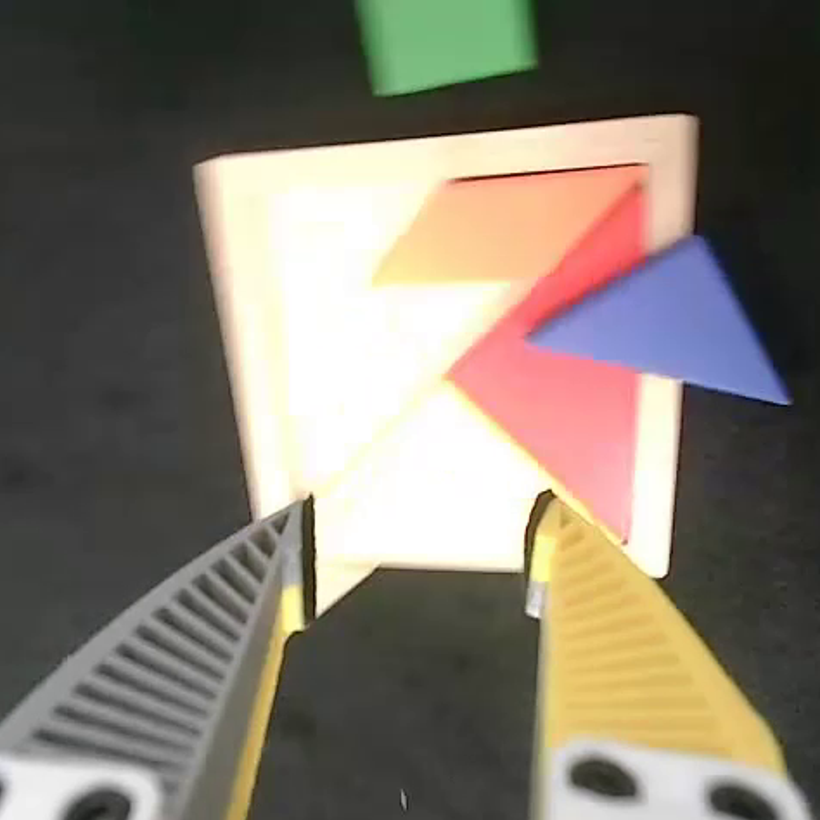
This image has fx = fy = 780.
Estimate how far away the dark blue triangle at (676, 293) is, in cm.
19.5
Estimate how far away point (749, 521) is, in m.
0.22
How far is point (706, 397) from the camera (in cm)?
21.4
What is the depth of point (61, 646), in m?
0.31
